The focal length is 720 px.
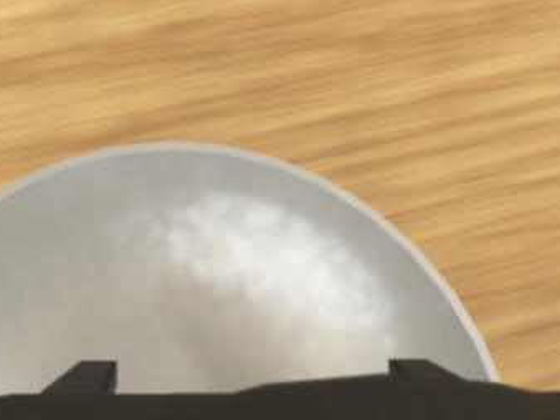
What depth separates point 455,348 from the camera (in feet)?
0.781

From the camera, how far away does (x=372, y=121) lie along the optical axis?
1.008 feet

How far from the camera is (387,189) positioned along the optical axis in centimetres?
30.1

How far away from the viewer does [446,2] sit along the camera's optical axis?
0.331m

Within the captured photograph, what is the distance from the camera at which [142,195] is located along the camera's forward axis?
24.3 cm

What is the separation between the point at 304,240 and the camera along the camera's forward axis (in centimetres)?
25.4

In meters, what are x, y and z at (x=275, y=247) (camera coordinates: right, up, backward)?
(-0.002, -0.013, -0.259)

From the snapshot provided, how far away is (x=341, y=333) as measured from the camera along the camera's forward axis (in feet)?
0.860

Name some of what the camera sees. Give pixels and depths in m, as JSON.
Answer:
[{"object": "bowl", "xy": [137, 293], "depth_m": 0.260}]

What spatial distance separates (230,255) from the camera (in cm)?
26.1

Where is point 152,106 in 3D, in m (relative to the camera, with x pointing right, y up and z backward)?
(-0.052, 0.042, -0.289)
